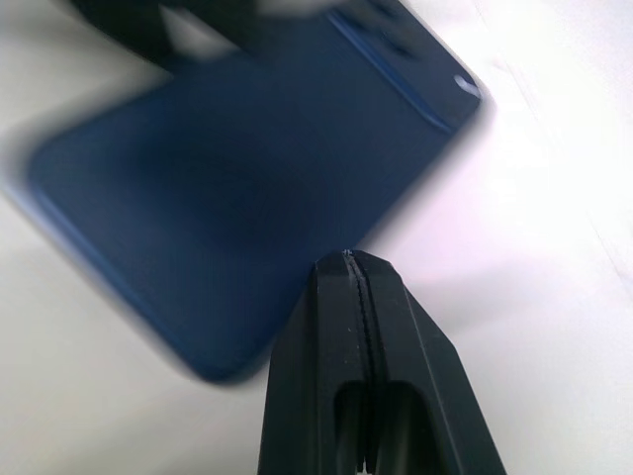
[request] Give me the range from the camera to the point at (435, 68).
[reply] 14.0 cm
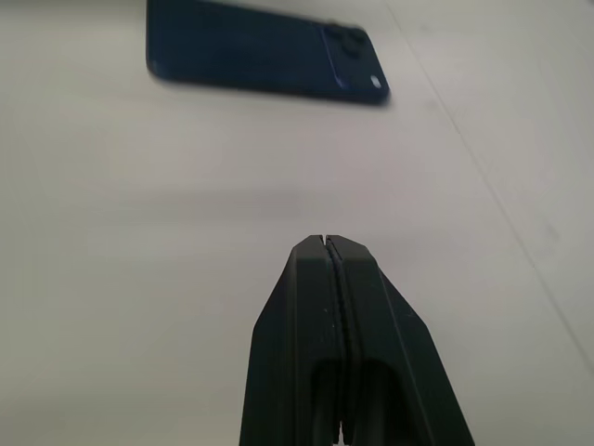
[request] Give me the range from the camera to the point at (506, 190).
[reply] 23.7 cm
